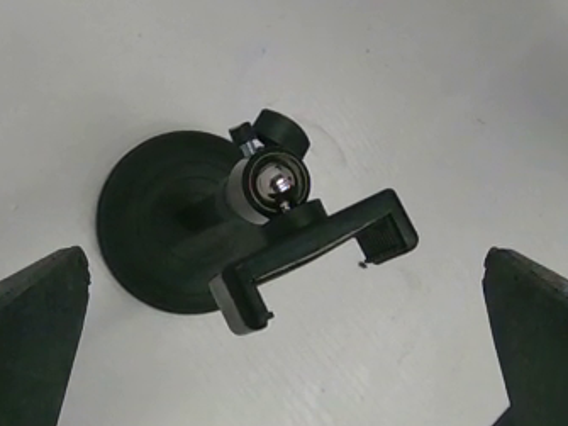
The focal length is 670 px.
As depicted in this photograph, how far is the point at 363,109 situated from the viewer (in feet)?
1.520

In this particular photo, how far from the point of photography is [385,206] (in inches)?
9.65

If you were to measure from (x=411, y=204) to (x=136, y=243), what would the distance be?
0.628 ft

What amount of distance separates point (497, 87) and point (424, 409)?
243 mm

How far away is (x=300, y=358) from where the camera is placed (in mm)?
428

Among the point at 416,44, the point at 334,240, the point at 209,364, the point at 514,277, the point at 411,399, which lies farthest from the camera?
the point at 416,44

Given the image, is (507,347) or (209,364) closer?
(507,347)

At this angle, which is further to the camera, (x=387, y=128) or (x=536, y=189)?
(x=536, y=189)

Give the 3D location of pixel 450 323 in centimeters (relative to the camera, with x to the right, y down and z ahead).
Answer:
(11.6, 7.6, 46.4)

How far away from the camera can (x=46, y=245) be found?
0.388m

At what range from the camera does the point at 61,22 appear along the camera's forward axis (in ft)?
1.329

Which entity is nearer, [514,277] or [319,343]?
[514,277]

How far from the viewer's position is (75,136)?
0.400 m

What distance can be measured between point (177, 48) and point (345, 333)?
0.215 metres

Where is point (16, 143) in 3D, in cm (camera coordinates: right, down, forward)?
(-15.7, -4.1, 38.9)

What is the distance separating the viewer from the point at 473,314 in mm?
471

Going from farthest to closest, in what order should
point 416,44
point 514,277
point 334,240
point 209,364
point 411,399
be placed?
point 416,44
point 411,399
point 209,364
point 334,240
point 514,277

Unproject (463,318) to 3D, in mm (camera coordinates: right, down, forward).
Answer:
(126, 74, 468)

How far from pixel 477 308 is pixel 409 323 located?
5.5cm

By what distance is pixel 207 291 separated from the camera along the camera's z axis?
15.92 inches

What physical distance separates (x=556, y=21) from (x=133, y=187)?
14.35 inches

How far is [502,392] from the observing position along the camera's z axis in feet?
1.542
